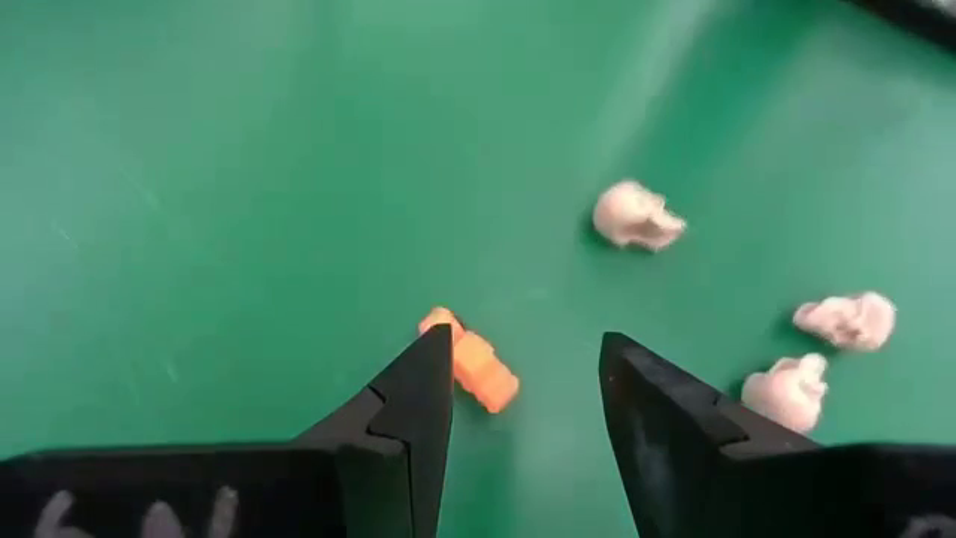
Sighting down the gripper, is the orange decoration near (477, 366) within 50 mm of that line?
Options: Yes | No
Yes
how far is the orange decoration near (477, 366) in front of gripper along the direction its pointing
Options: 30 mm | 52 mm
30 mm
